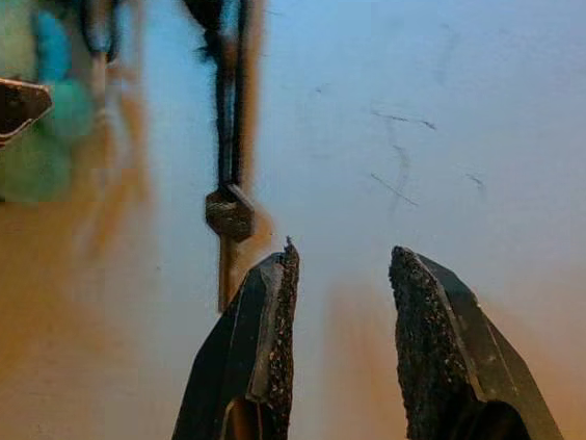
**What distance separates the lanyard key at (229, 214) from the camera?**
15.6cm

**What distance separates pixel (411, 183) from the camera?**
14.1cm

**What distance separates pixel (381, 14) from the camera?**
12.7cm

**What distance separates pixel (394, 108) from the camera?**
13.5cm

